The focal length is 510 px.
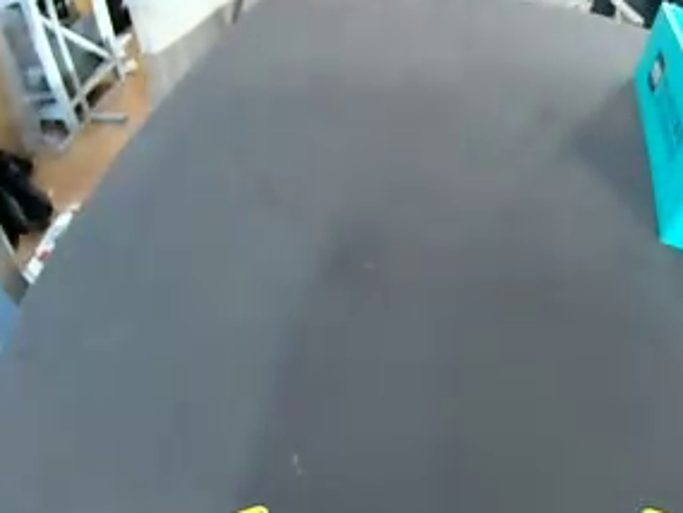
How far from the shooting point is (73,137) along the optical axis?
6.335 ft

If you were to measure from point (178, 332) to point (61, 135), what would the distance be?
197.7cm

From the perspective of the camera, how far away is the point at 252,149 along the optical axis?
0.568m

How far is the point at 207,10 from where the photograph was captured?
95.5 cm

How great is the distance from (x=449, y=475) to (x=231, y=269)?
0.266 metres

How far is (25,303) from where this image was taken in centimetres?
46.8

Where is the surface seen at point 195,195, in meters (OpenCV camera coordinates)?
(-0.160, -0.069, 0.531)

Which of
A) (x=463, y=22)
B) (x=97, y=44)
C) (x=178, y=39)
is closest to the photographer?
(x=463, y=22)

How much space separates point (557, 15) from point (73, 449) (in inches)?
37.29

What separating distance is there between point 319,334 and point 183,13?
0.829 metres

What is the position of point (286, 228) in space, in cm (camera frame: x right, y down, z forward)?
(-5.4, -2.7, 48.9)

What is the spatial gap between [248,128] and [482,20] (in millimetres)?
443

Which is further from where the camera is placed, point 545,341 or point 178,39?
point 178,39

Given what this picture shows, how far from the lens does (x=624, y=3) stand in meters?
1.638

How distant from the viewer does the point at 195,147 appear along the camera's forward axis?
58.2 centimetres

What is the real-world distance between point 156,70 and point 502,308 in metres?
0.908

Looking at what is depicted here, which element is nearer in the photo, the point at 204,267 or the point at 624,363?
the point at 624,363

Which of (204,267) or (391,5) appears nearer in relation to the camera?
(204,267)

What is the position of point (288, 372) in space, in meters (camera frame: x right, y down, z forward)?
(-0.044, 0.091, 0.397)

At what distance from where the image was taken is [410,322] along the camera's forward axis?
0.416m

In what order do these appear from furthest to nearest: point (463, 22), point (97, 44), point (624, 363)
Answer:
1. point (97, 44)
2. point (463, 22)
3. point (624, 363)

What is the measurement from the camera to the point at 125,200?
1.768 ft

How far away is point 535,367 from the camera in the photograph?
14.97 inches
